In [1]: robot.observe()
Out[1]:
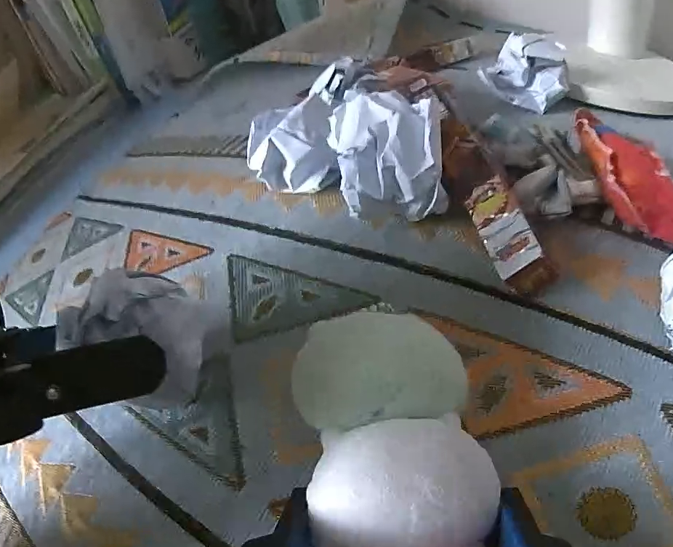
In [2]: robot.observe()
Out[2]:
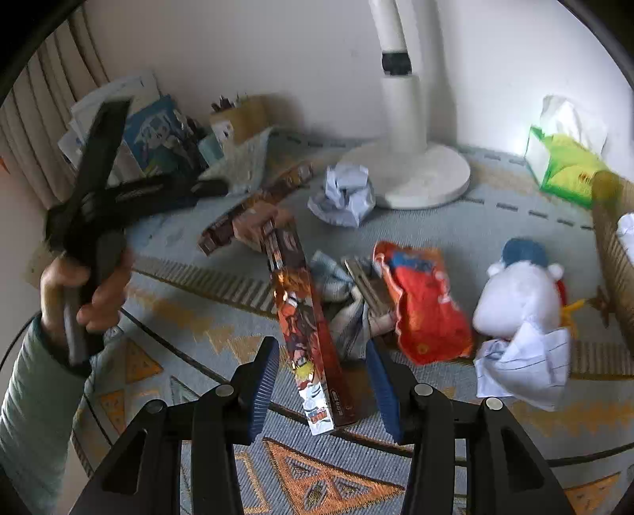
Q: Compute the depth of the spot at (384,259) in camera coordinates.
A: 14.6 centimetres.
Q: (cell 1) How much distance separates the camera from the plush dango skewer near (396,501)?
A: 8.8 centimetres.
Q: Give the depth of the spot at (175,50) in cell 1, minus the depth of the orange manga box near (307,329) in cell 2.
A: 35.7 centimetres.
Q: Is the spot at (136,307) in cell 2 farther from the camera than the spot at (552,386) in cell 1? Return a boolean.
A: True
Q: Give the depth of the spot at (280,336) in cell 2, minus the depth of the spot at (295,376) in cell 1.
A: 3.2 centimetres.
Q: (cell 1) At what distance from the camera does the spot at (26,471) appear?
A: 16.1 centimetres.
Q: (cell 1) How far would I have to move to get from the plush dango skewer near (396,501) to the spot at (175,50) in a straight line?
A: 57.1 centimetres.
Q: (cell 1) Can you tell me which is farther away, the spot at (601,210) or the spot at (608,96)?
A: The spot at (608,96).
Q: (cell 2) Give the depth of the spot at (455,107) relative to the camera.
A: 23.1 centimetres.
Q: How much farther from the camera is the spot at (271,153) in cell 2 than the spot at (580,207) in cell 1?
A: 13.8 centimetres.
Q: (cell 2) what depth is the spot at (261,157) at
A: 30.5 centimetres.
